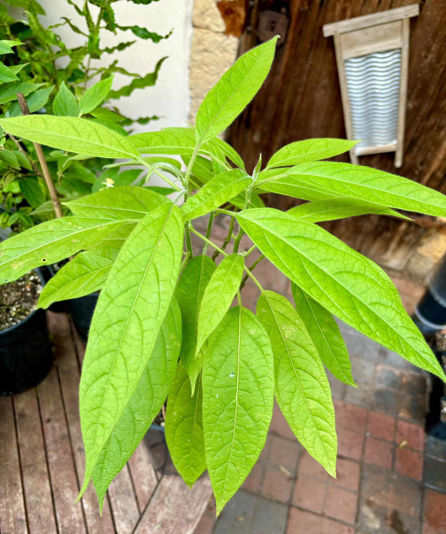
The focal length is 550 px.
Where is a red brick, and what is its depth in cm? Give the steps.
Location: (309, 494)
Opposite edges: (298, 475), (321, 513)
Size in the image = sqrt((321 - 298)^2 + (513 - 475)^2) = 44 px
Physical size ≈ 10.2 cm
Depth = focal length * physical size / size in the image = 550 * 10.2 / 44 = 127.5 cm
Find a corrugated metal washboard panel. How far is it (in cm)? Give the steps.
Location: (374, 97)
Opposite edges: (373, 145), (375, 52)
Size in the image = sqrt((375 - 373)^2 + (145 - 52)^2) = 93 px
Physical size ≈ 23.5 cm
Depth = focal length * physical size / size in the image = 550 * 23.5 / 93 = 139.0 cm
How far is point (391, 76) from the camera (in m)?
1.351
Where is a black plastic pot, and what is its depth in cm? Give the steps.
Location: (82, 313)
Opposite edges: (80, 338), (84, 296)
Size in the image = sqrt((84 - 80)^2 + (338 - 296)^2) = 42 px
Physical size ≈ 9.4 cm
Depth = focal length * physical size / size in the image = 550 * 9.4 / 42 = 123.1 cm
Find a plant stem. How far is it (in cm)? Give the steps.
Location: (42, 162)
Opposite edges: (19, 93), (60, 217)
Size in the image = sqrt((60 - 19)^2 + (217 - 93)^2) = 131 px
Physical size ≈ 22.6 cm
Depth = focal length * physical size / size in the image = 550 * 22.6 / 131 = 94.9 cm
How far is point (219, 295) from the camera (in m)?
0.704
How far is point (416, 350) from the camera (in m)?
0.620
